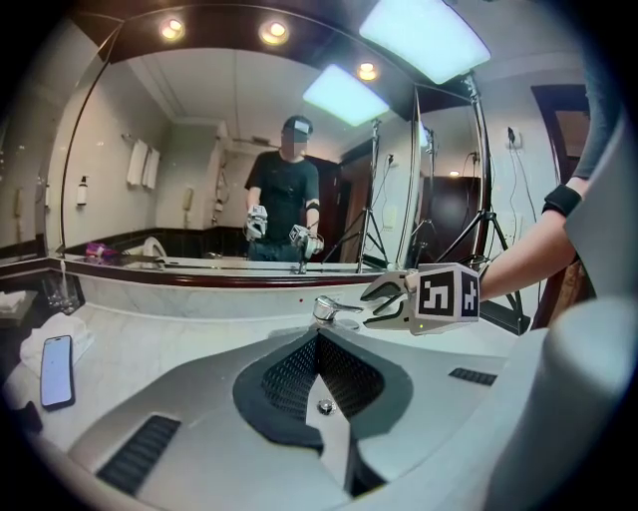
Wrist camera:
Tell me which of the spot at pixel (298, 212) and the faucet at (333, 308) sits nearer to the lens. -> Looks like the faucet at (333, 308).
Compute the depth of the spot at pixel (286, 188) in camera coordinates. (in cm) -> Looks like 98.1 centimetres.
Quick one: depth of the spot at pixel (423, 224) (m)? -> Looks like 0.814 metres.
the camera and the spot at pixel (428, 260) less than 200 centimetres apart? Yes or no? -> Yes
